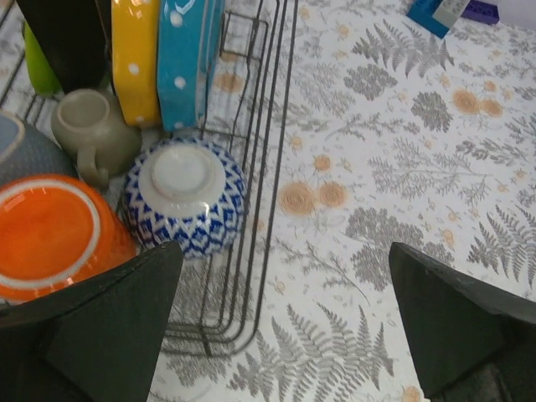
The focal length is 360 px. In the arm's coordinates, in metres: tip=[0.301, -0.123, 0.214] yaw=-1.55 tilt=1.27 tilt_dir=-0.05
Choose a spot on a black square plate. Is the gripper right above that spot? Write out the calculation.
Black square plate: at (69, 37)
Where the gripper would land: (236, 306)
Offset right in the image ≈ -0.145 m
Offset up in the image ≈ 0.178 m
Image right, in the arm's axes = (cos(yaw), sin(yaw)) = (cos(-1.55), sin(-1.55)) = (0.021, -1.000)
Image up, in the arm's axes = (-sin(yaw), cos(yaw)) = (1.000, 0.021)
Move = offset right × image right + offset up × image up = -0.145 × (0.021, -1.000) + 0.178 × (1.000, 0.021) = (0.175, 0.149) m
Goal = tip + move = (0.301, -0.123) + (0.175, 0.149) = (0.476, 0.026) m
Distance to move = √(0.175² + 0.149²) = 0.230 m
Lined up (within 0.02 m)? 0.230 ≥ 0.02, so no
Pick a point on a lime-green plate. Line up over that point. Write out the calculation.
Lime-green plate: at (40, 68)
Where the gripper would land: (236, 306)
Offset right in the image ≈ -0.173 m
Offset up in the image ≈ 0.168 m
Image right, in the arm's axes = (cos(yaw), sin(yaw)) = (cos(-1.55), sin(-1.55)) = (0.021, -1.000)
Image up, in the arm's axes = (-sin(yaw), cos(yaw)) = (1.000, 0.021)
Move = offset right × image right + offset up × image up = -0.173 × (0.021, -1.000) + 0.168 × (1.000, 0.021) = (0.164, 0.177) m
Goal = tip + move = (0.301, -0.123) + (0.164, 0.177) = (0.465, 0.054) m
Distance to move = √(0.164² + 0.177²) = 0.241 m
Already lined up (within 0.02 m)? 0.241 ≥ 0.02, so no
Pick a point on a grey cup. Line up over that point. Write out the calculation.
Grey cup: at (95, 126)
Where the gripper would land: (236, 306)
Offset right in the image ≈ -0.128 m
Offset up in the image ≈ 0.129 m
Image right, in the arm's axes = (cos(yaw), sin(yaw)) = (cos(-1.55), sin(-1.55)) = (0.021, -1.000)
Image up, in the arm's axes = (-sin(yaw), cos(yaw)) = (1.000, 0.021)
Move = offset right × image right + offset up × image up = -0.128 × (0.021, -1.000) + 0.129 × (1.000, 0.021) = (0.126, 0.131) m
Goal = tip + move = (0.301, -0.123) + (0.126, 0.131) = (0.427, 0.008) m
Distance to move = √(0.126² + 0.131²) = 0.182 m
Already lined up (within 0.02 m)? 0.182 ≥ 0.02, so no
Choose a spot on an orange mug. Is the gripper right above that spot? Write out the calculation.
Orange mug: at (35, 234)
Where the gripper would land: (236, 306)
Offset right in the image ≈ -0.137 m
Offset up in the image ≈ 0.028 m
Image right, in the arm's axes = (cos(yaw), sin(yaw)) = (cos(-1.55), sin(-1.55)) = (0.021, -1.000)
Image up, in the arm's axes = (-sin(yaw), cos(yaw)) = (1.000, 0.021)
Move = offset right × image right + offset up × image up = -0.137 × (0.021, -1.000) + 0.028 × (1.000, 0.021) = (0.025, 0.138) m
Goal = tip + move = (0.301, -0.123) + (0.025, 0.138) = (0.326, 0.015) m
Distance to move = √(0.025² + 0.138²) = 0.140 m
Lined up (within 0.02 m)? 0.140 ≥ 0.02, so no
